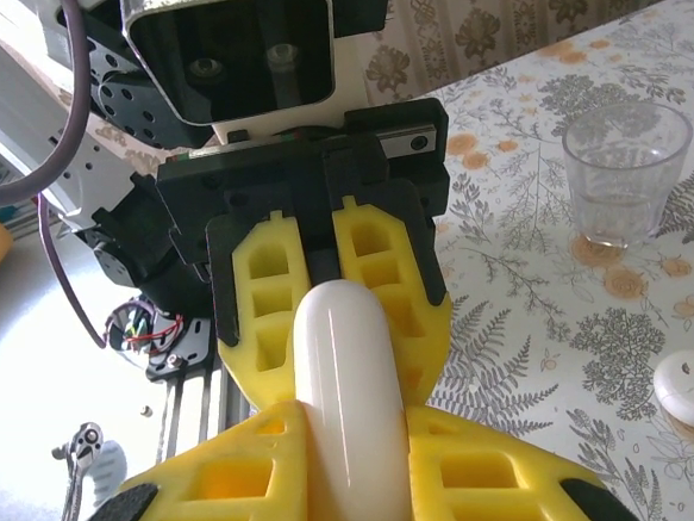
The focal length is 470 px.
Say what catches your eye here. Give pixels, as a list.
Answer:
- clear glass [626,169]

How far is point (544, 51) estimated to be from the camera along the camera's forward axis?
0.618m

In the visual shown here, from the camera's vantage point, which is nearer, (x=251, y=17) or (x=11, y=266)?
(x=251, y=17)

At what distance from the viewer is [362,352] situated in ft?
0.301

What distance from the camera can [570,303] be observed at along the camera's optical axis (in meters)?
0.360

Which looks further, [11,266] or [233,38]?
[11,266]

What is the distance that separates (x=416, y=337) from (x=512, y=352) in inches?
10.12

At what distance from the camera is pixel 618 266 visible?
36.6 centimetres

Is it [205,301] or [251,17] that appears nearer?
[251,17]

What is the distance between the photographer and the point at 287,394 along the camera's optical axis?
11.6cm

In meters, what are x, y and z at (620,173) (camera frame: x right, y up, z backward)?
(0.188, 0.060, -0.314)

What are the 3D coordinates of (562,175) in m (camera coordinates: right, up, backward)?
(0.213, 0.083, -0.453)

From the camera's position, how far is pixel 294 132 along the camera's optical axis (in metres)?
0.153

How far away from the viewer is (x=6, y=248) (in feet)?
2.407

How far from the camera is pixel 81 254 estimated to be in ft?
2.207

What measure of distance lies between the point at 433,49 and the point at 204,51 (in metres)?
0.669

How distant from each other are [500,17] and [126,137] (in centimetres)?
58.6

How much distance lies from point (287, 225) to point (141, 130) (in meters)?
0.160
